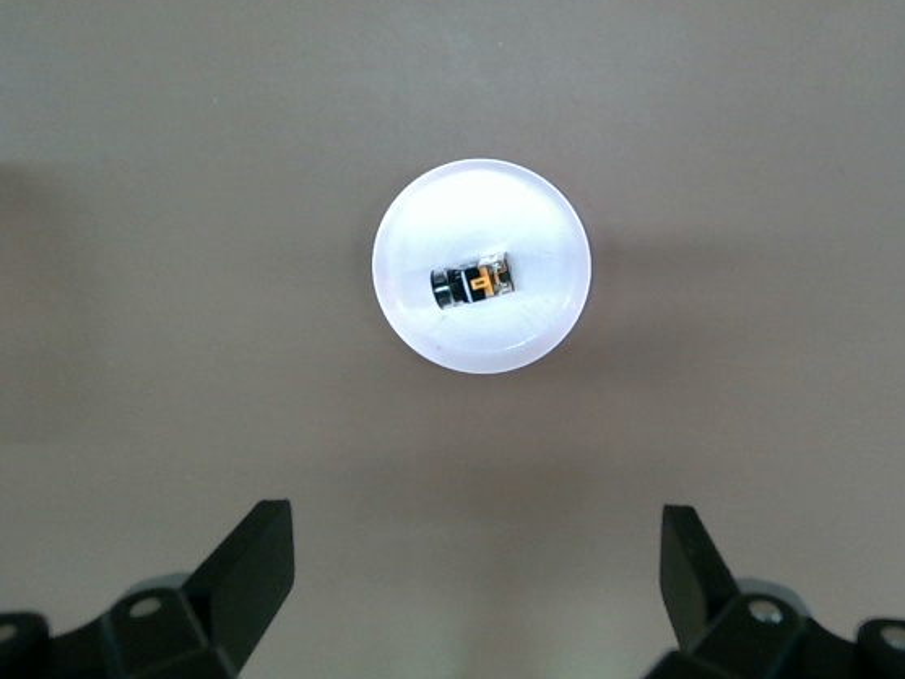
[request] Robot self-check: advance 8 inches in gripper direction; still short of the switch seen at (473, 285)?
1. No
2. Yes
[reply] 2
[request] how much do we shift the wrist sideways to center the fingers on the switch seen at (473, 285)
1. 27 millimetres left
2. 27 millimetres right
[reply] 1
